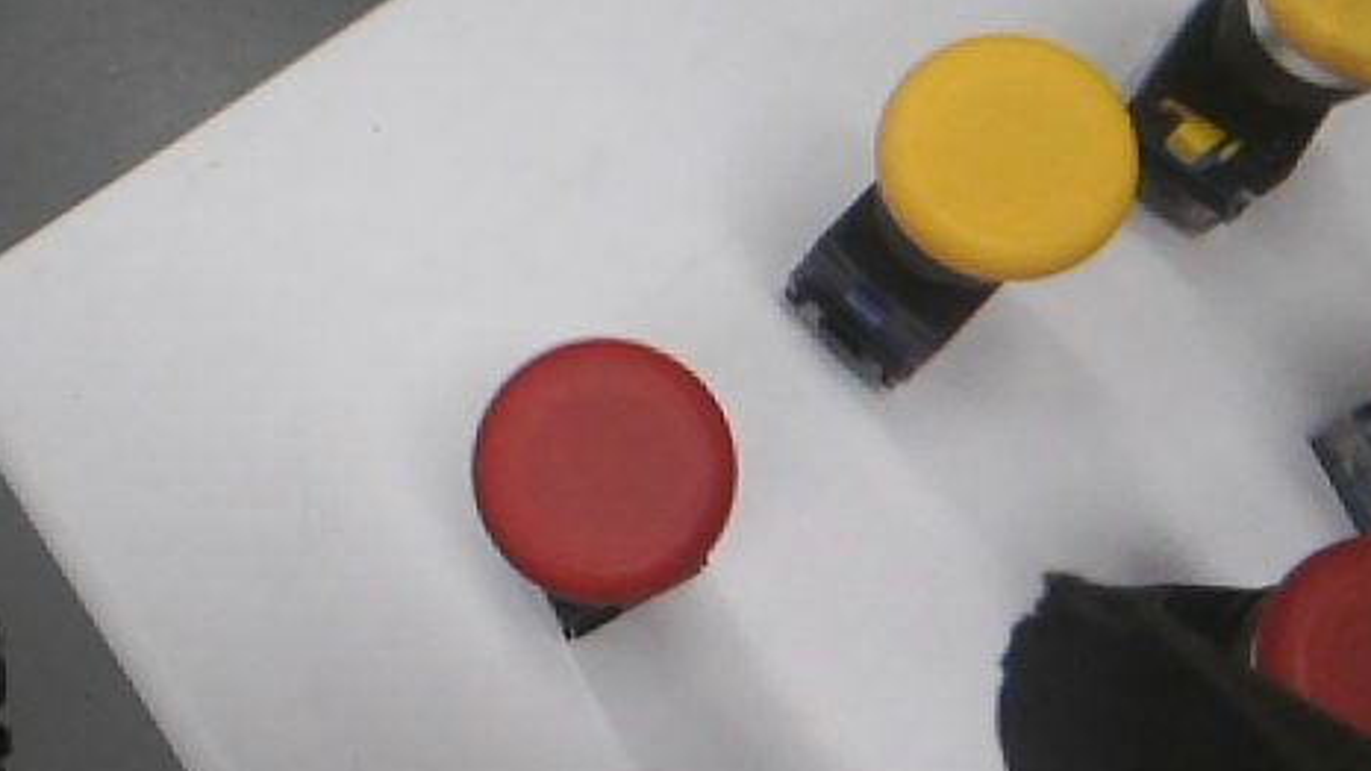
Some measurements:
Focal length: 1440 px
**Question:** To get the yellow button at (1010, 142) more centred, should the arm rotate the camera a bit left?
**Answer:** no

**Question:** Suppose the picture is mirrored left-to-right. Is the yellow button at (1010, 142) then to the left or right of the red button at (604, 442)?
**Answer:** left

